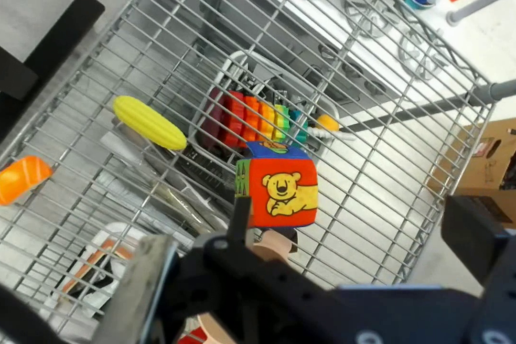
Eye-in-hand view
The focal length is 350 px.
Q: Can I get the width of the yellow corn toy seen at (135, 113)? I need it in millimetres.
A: About 31 millimetres
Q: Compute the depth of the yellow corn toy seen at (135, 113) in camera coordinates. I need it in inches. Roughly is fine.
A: About 15 inches
